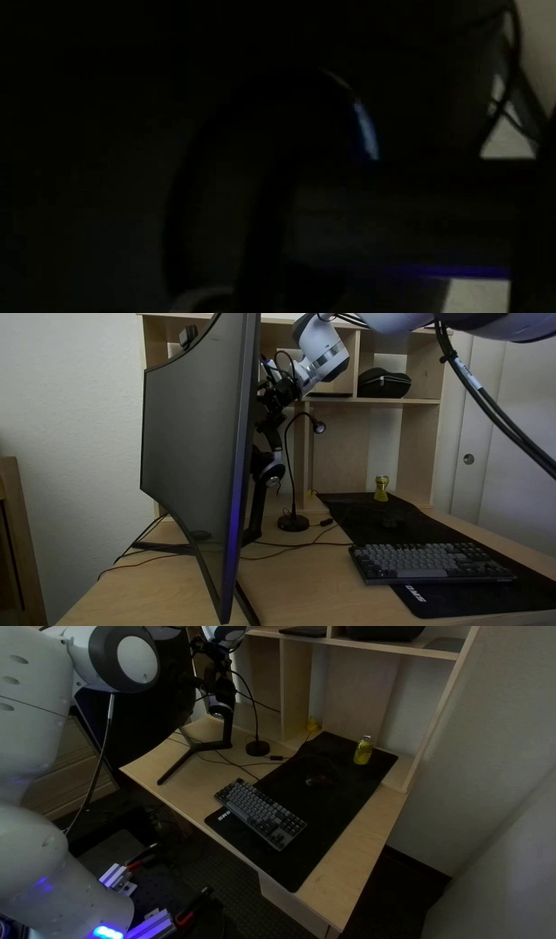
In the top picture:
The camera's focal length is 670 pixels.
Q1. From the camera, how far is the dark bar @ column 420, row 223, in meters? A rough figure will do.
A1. 0.22 meters

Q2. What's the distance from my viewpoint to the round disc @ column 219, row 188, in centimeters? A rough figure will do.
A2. 25 centimeters

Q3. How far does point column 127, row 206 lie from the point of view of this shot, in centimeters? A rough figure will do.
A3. 24 centimeters

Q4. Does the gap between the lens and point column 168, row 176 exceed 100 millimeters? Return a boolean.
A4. true

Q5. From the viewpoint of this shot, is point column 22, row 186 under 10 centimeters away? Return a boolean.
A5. false

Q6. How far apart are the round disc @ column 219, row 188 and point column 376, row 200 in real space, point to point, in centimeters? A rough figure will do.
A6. 6 centimeters

